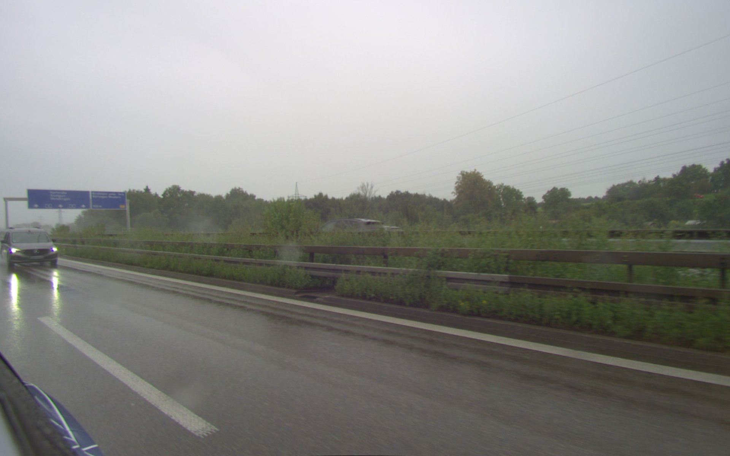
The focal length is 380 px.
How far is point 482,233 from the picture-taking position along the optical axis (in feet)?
26.7

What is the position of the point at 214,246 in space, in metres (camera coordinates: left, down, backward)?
(4.88, 0.66, -12.77)

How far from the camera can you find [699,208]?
2544 inches

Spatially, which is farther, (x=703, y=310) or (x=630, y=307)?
(x=630, y=307)

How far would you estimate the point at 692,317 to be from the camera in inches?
179

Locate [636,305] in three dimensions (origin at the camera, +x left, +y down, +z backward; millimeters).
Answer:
(-3604, 992, -4934)

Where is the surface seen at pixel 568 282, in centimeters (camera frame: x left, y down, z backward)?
(-307, 80, -557)

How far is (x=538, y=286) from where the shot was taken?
19.3 feet

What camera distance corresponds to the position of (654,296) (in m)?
4.89

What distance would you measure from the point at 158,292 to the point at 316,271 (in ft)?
32.4

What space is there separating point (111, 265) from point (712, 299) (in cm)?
2090

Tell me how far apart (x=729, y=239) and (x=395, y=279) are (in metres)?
5.21

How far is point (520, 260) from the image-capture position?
6.42 m

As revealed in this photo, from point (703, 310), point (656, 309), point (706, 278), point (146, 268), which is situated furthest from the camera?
point (146, 268)

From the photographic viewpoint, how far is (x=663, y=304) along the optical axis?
4.83m

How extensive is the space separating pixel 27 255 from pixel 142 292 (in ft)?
25.1

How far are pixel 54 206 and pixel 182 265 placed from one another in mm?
82316

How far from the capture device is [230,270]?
11.2 m

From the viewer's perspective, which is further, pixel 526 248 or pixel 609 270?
pixel 526 248

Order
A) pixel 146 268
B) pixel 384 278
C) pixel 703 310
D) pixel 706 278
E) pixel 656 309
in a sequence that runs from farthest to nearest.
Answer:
pixel 146 268
pixel 384 278
pixel 706 278
pixel 656 309
pixel 703 310

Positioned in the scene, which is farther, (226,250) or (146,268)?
(146,268)

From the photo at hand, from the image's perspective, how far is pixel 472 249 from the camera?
7558mm

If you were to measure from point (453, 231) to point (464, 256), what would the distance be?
177cm
